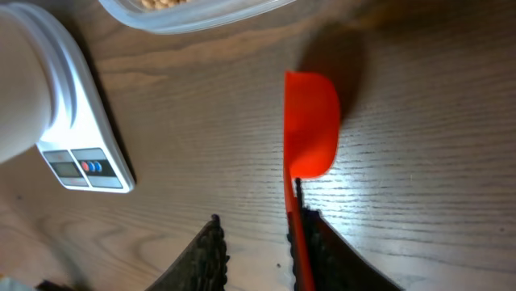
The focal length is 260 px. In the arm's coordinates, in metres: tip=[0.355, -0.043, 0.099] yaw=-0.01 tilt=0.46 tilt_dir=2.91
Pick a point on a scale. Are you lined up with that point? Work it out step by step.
Scale: at (77, 146)
Where the gripper would land: (324, 146)
Error right in the image ~ -0.281 m
Error up in the image ~ -0.040 m
Image right, in the arm's axes = (cos(yaw), sin(yaw)) = (cos(-0.01), sin(-0.01)) = (1.000, -0.010)
Image up, in the arm's axes = (-sin(yaw), cos(yaw)) = (0.010, 1.000)
Move = error right * image right + error up * image up = -0.281 * (1.000, -0.010) + (-0.040) * (0.010, 1.000) = (-0.281, -0.037) m
Target = tip + move = (0.355, -0.043) + (-0.281, -0.037) = (0.074, -0.080) m
Length of the move = sqrt((-0.281)**2 + (-0.037)**2) = 0.283 m
Lined up (within 0.02 m)? 0.283 >= 0.02, so no
